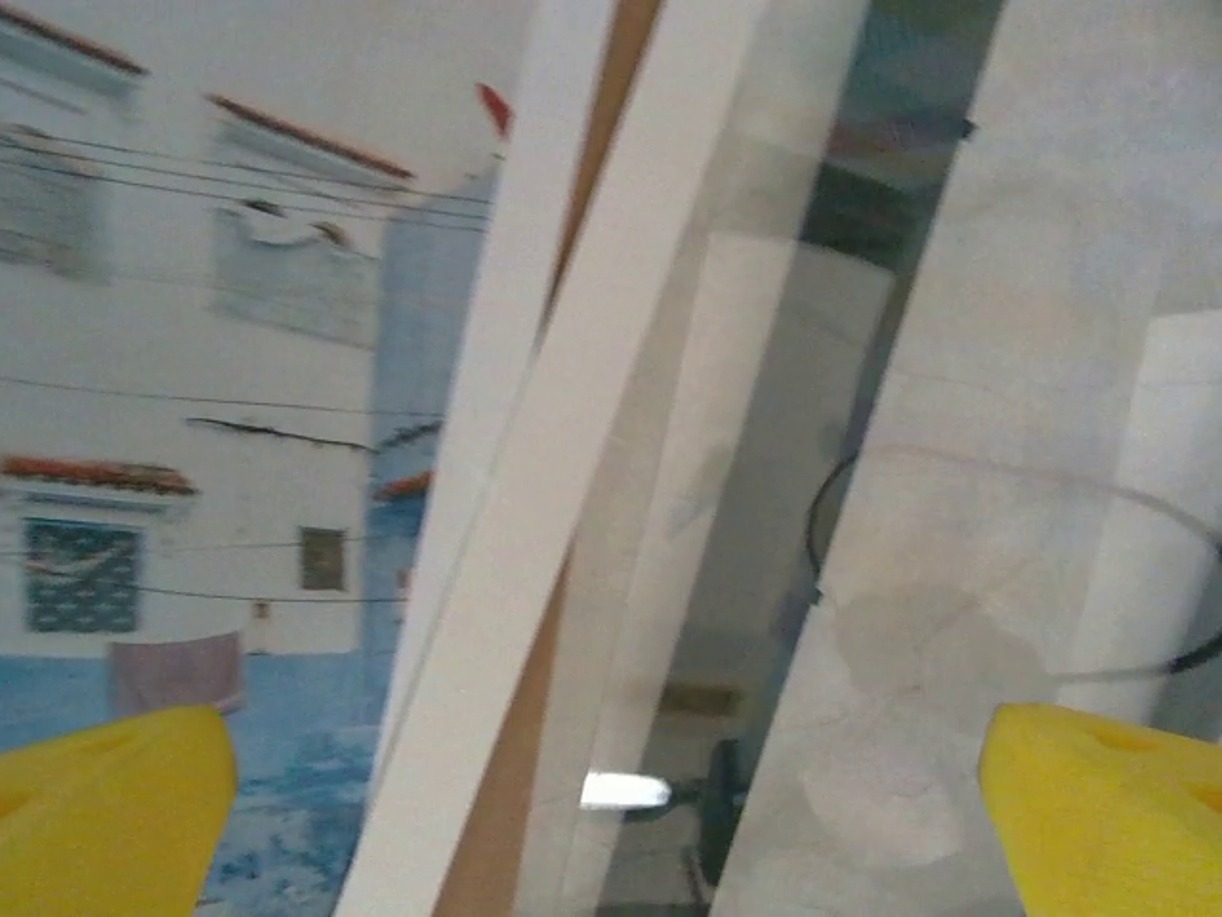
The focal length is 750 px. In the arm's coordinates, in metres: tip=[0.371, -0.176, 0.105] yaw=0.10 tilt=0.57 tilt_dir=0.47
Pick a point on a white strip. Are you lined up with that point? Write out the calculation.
White strip: pixel (440, 755)
Spot straight below the gripper: (405, 543)
Offset right in the picture ~ 0.005 m
Offset up in the picture ~ -0.055 m
Picture right, in the arm's axes = (cos(yaw), sin(yaw)) = (cos(0.10), sin(0.10)) = (0.995, 0.100)
Picture up, in the arm's axes = (-sin(yaw), cos(yaw)) = (-0.100, 0.995)
Move = offset right * picture right + offset up * picture up = 0.005 * (0.995, 0.100) + (-0.055) * (-0.100, 0.995) = (0.010, -0.054) m
New position = tip + move = (0.371, -0.176) + (0.010, -0.054) = (0.381, -0.230) m
Distance to move = sqrt(0.010**2 + (-0.054)**2) = 0.055 m
Lined up (within 0.02 m)? 0.055 >= 0.02, so no
